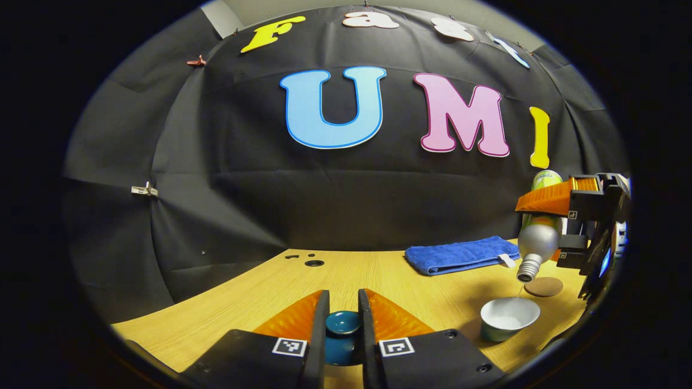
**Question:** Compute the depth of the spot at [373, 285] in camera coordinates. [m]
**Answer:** 0.350 m.

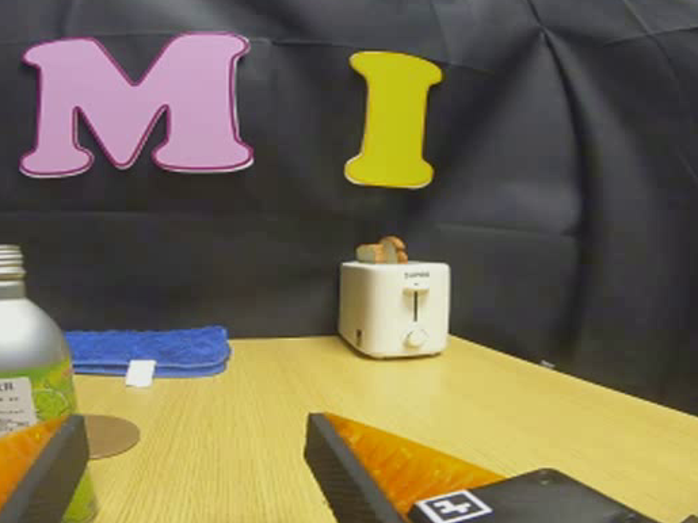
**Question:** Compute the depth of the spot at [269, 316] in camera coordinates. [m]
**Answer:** 0.681 m.

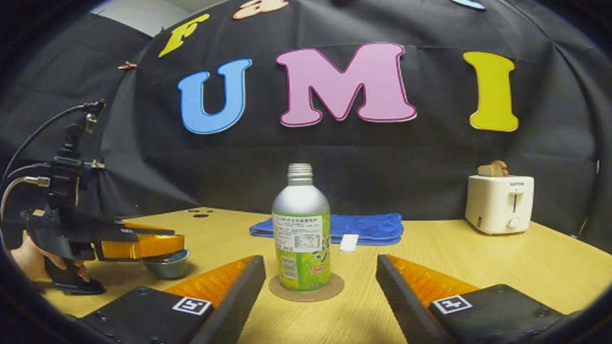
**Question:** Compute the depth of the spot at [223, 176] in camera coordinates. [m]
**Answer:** 0.709 m.

